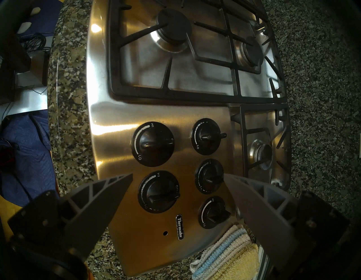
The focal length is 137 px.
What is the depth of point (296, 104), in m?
0.400
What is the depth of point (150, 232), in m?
0.207
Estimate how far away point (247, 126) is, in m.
0.291
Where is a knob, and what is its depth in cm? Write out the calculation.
Position in the image: (158, 192)
Edge pixels: (142, 208), (174, 175)
Apparent size = √((174 - 142)² + (208 - 175)²) = 46 px
Actual size ≈ 6.8 cm
Distance = focal length × actual size / apparent size = 137 × 6.8 / 46 = 20.3 cm
